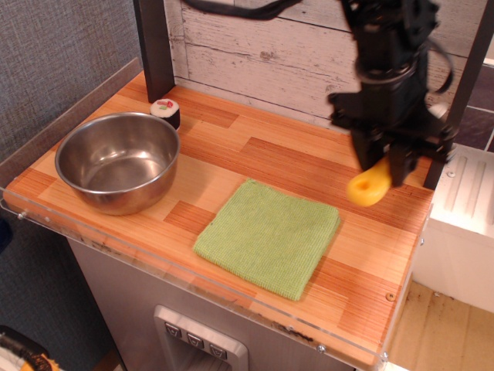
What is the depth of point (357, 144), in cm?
37.6
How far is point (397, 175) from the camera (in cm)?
37.0
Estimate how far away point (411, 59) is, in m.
0.311
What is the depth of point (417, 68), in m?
0.326
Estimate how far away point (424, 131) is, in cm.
32.8
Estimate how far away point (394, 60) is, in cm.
29.8
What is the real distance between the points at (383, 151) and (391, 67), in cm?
11.4
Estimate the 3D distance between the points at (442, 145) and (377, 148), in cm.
6.7
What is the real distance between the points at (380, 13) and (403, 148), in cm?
9.9
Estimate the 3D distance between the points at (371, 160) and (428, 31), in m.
0.121
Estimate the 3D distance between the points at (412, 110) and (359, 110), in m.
0.039
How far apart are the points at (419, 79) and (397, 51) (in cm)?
5.2
